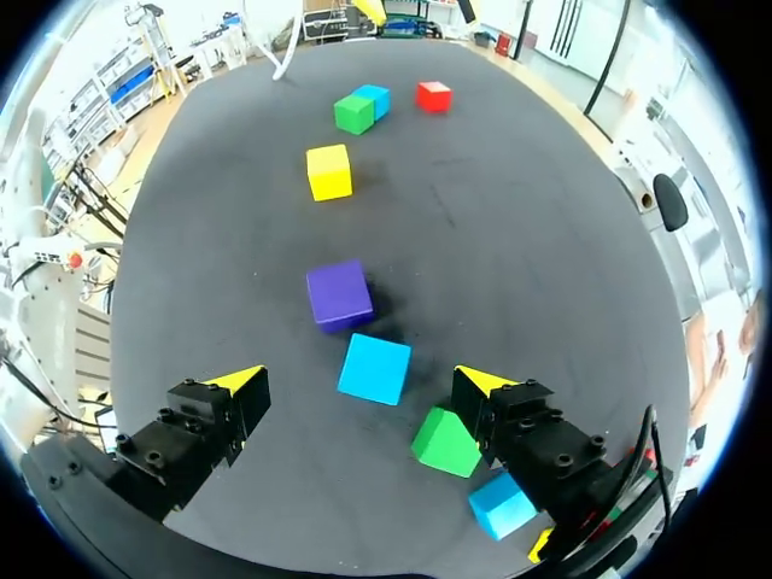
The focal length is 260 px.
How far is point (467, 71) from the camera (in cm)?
31.9
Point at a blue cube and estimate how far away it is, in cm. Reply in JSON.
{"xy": [375, 368], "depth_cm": 11.6}
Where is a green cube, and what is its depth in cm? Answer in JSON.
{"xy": [444, 442], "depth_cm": 10.1}
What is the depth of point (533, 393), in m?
0.063
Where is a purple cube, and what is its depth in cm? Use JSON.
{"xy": [338, 294], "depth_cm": 13.1}
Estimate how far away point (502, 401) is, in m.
0.063
